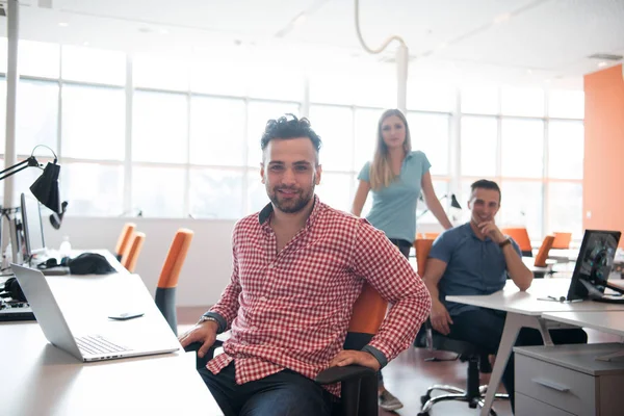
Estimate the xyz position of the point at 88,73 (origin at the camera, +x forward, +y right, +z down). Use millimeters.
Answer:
(8391, -3249, -1961)

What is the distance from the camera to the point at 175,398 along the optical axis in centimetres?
104

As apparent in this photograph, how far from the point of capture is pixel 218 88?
9.06 metres

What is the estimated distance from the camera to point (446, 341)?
275cm

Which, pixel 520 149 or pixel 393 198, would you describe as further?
pixel 520 149

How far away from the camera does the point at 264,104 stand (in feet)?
30.6

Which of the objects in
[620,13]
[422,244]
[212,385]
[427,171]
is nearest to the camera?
[212,385]

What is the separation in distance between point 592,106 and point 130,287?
332 inches

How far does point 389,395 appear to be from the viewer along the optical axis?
3.16 metres

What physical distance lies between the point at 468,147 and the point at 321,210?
9.23 meters

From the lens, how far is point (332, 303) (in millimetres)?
1652

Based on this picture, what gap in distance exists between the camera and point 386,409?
3.08 metres

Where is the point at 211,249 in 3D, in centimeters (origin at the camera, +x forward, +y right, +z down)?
(719, -125, 51)

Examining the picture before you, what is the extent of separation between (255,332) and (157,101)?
7.64 metres

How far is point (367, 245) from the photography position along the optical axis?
164 centimetres

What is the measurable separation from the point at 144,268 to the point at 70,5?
121 inches

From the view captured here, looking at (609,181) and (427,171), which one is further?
(609,181)

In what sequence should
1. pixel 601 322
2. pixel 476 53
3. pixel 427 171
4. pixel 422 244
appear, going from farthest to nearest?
1. pixel 476 53
2. pixel 427 171
3. pixel 422 244
4. pixel 601 322

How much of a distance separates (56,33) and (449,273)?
6.41 m

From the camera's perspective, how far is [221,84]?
908 centimetres

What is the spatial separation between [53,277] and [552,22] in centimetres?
613

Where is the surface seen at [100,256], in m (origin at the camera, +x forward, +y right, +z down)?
(3.27, -1.20, 0.27)

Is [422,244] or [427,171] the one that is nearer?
[422,244]
